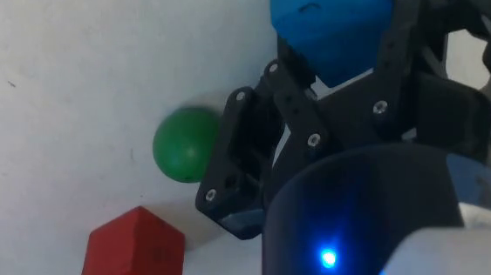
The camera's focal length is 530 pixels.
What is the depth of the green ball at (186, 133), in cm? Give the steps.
True size ≈ 4.2 cm
Endpoints: (171, 178), (195, 107)
Apparent size = √((195 − 171)² + (178 − 107)²) = 75 px
Distance = focal length × true size ÷ apparent size = 530 × 4.2 ÷ 75 = 29.7 cm
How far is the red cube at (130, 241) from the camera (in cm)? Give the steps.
True size ≈ 6.7 cm
Endpoints: (89, 241), (185, 241)
Apparent size = 185 − 89 = 96 px
Distance = focal length × true size ÷ apparent size = 530 × 6.7 ÷ 96 = 37.0 cm
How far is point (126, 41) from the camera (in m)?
0.286
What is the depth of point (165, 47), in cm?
29.0
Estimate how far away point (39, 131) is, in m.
0.323
